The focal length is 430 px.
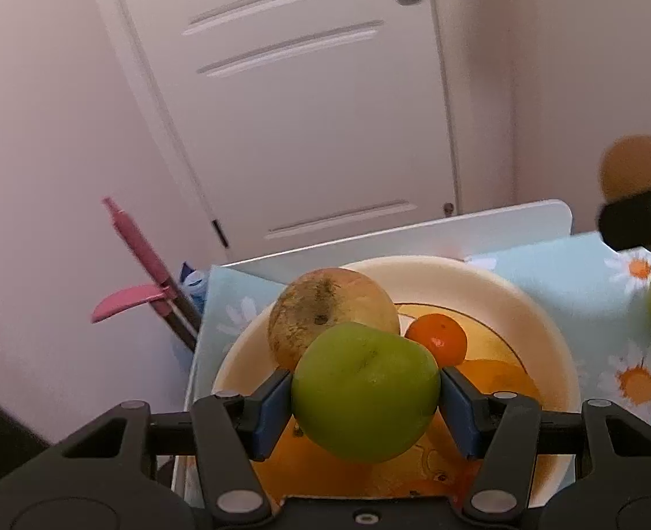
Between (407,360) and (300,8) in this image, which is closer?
(407,360)

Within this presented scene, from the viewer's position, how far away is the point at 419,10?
35.97 inches

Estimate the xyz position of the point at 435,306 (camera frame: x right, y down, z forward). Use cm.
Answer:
(7.2, 2.7, 27.5)

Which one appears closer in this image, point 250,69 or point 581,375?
point 581,375

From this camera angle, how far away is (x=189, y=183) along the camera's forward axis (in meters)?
1.233

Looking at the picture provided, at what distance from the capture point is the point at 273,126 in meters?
1.131

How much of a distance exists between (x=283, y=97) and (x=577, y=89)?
72.3 centimetres

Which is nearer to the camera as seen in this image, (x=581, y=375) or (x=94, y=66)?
(x=581, y=375)

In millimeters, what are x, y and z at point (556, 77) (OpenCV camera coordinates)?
(478, -406, 757)

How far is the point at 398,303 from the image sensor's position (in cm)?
28.5

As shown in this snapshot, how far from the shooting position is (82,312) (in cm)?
74.7

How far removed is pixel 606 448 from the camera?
6.6 cm

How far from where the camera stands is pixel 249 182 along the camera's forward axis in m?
1.247

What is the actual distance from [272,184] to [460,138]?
56.0cm

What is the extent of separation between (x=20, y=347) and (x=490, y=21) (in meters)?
1.232

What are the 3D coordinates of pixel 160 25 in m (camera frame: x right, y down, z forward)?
(-0.437, -0.611, 0.928)

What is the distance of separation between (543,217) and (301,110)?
927 millimetres

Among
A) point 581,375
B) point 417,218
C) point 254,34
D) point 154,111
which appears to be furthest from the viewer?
point 417,218

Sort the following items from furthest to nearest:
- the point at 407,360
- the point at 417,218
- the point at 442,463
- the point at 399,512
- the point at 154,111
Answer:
1. the point at 417,218
2. the point at 154,111
3. the point at 442,463
4. the point at 407,360
5. the point at 399,512

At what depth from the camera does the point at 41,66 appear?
67.1 centimetres

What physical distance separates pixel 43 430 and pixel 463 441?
2.366 feet

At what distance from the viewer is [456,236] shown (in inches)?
11.71

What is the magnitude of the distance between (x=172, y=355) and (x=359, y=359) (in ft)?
3.387
